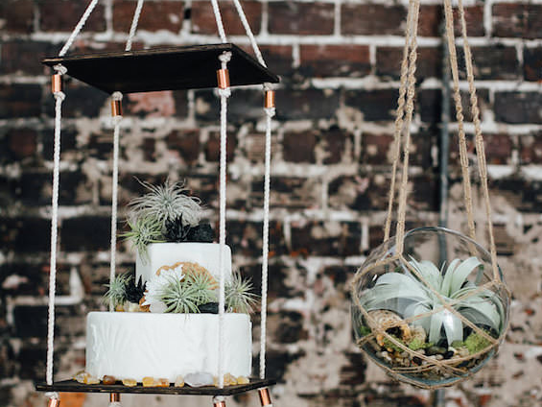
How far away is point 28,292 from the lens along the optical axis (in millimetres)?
1569

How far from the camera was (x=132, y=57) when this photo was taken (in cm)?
102

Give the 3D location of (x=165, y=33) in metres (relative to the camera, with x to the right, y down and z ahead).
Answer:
(-0.22, -0.35, 1.61)

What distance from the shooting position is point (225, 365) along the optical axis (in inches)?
41.1

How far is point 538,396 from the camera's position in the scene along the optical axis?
5.14ft

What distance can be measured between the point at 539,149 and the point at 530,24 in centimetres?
26

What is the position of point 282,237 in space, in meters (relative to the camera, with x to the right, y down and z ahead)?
(0.02, 0.07, 1.58)

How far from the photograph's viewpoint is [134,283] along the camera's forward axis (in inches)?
44.5

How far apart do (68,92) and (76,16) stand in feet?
0.52

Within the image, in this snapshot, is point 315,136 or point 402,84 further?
point 315,136

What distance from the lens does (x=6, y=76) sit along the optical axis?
1603mm

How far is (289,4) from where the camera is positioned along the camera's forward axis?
162 centimetres

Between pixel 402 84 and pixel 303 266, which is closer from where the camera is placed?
pixel 402 84

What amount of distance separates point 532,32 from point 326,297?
70cm

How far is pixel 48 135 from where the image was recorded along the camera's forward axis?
1.60 m

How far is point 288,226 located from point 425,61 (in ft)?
1.47

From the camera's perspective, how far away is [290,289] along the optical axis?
1.57m

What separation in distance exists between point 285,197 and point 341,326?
29cm

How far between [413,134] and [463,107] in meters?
0.11

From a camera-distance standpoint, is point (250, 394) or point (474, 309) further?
point (250, 394)

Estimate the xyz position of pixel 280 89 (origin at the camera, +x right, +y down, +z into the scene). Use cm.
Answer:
(2, -24, 161)
